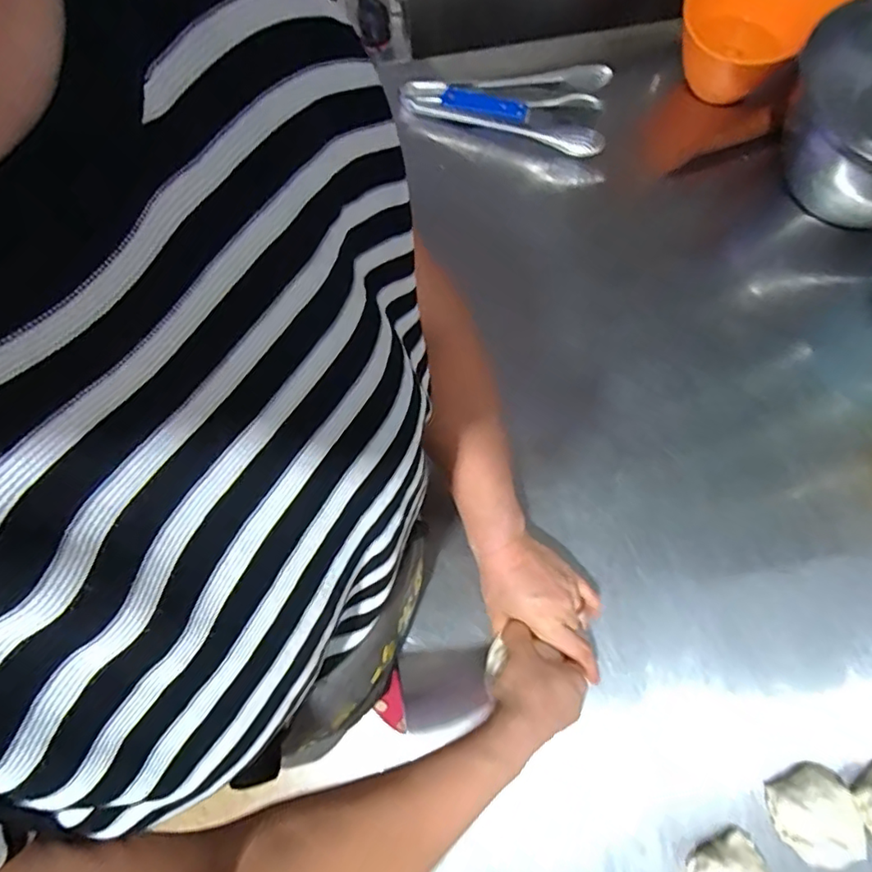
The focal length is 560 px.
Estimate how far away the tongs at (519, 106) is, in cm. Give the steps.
Edges: (401, 103), (601, 103)
Actual size ≈ 26.8 cm
Apparent size = 601 − 401 = 200 px
Depth = focal length × actual size ÷ apparent size = 560 × 26.8 ÷ 200 = 75.0 cm
